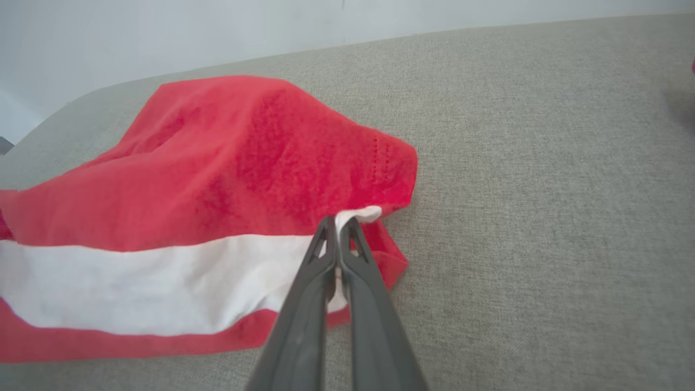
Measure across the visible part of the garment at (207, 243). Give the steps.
Real size ~ 14.5 cm
Edges: (201, 79), (212, 352)
Size in the image = sqrt((212 - 201)**2 + (352 - 79)**2) = 273 px
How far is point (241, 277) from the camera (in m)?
0.11
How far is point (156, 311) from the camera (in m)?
0.11
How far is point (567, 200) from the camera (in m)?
0.13
